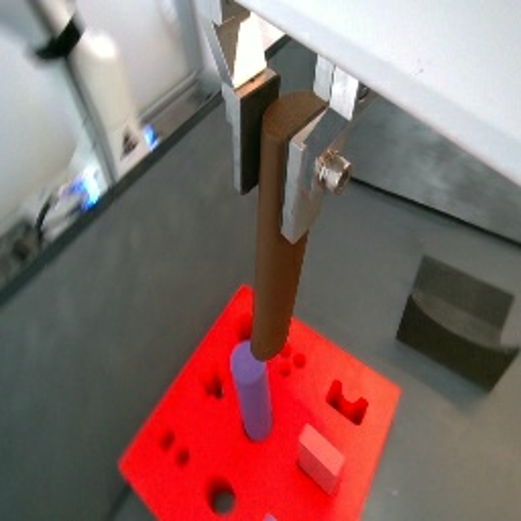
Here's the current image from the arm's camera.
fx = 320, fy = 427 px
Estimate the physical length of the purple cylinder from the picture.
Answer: Roughly 99 mm.
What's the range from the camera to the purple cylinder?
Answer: 280 mm from the camera.
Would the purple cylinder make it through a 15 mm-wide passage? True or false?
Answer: false
